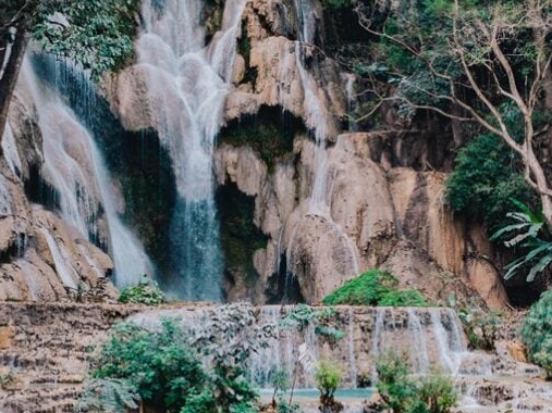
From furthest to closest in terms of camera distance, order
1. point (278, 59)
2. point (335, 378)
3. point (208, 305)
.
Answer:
point (278, 59) → point (208, 305) → point (335, 378)

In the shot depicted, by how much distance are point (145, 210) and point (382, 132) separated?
7678mm

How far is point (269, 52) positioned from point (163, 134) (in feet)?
13.4

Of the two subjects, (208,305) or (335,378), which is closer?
(335,378)

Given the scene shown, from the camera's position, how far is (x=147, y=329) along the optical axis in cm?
1107

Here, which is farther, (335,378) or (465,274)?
(465,274)

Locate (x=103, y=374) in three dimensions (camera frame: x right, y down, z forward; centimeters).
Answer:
(-230, 226, 1027)

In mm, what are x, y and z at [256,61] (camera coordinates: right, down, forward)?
(-573, -4285, 23429)

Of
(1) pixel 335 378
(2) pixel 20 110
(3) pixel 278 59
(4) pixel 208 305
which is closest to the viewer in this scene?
(1) pixel 335 378

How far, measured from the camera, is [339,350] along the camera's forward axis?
15929 mm

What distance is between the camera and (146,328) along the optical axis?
11.4m

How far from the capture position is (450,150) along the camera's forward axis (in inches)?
958

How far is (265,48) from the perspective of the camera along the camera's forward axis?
23.5 m

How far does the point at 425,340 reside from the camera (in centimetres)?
1614

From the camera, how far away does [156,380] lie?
10379mm

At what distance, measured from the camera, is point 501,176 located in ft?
72.1

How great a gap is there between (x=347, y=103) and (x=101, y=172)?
8.19 meters

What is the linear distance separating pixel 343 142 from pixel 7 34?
10.3 meters

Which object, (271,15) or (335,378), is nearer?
(335,378)

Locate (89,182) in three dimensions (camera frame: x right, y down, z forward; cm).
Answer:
(-493, -62, 2074)

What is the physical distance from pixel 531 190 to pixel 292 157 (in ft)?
22.7

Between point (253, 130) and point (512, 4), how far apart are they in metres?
7.86

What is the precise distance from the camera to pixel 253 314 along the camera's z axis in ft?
40.9
